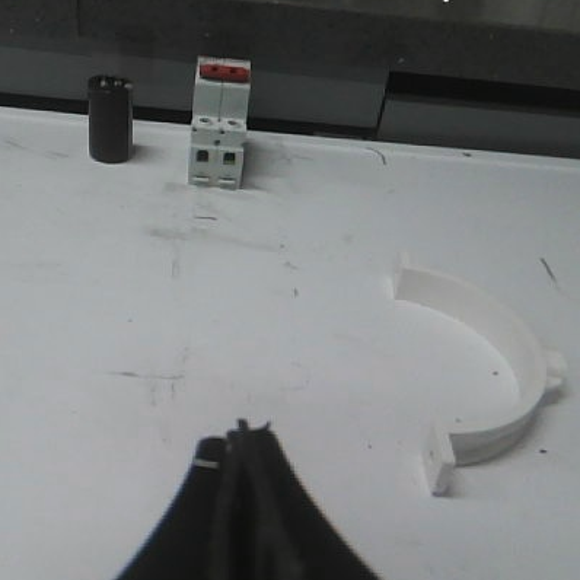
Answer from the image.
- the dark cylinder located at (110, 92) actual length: 5.6cm.
